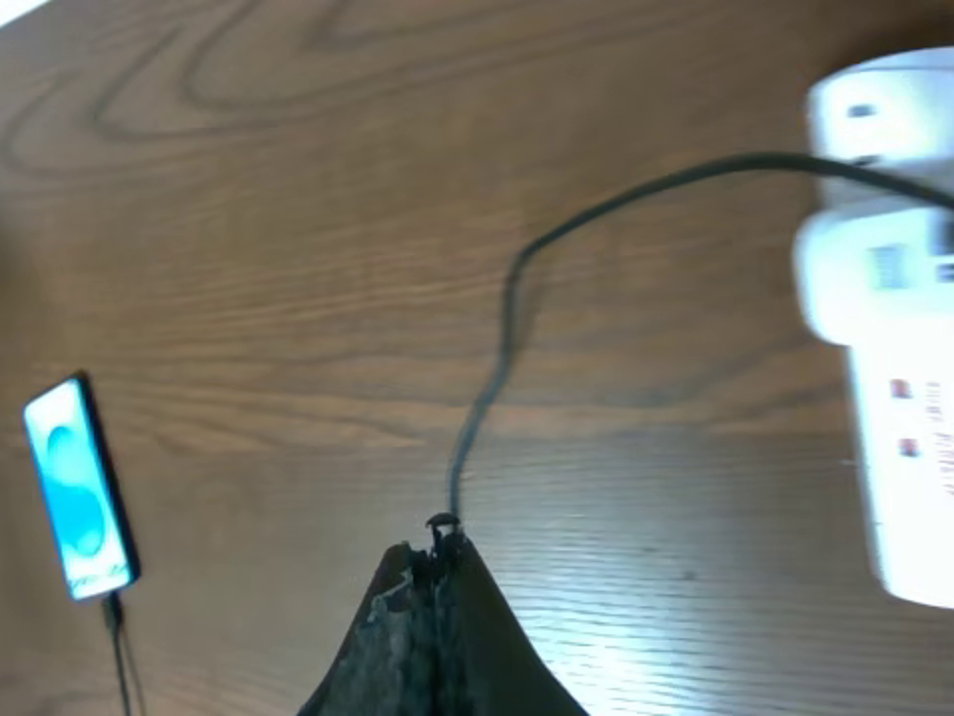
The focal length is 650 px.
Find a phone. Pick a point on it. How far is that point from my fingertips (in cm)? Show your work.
Where the fingertips would meet: at (405, 593), depth ≈ 9.5 cm
Phone: at (60, 417), depth ≈ 48.5 cm
Forward = object depth − fingertip depth = 48.5 − 9.5 = 39.0 cm
Right of the fingertips ≈ -26.0 cm
Down from the fingertips ≈ 1.2 cm
Distance = √(forward² + right² + down²) = √(39.0² + (-26.0)² + 1.2²) = 46.9 cm
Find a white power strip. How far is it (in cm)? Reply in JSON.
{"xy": [925, 296], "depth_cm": 21.2}
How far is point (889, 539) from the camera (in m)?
0.247
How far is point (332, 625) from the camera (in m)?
0.389
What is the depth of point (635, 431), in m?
0.308
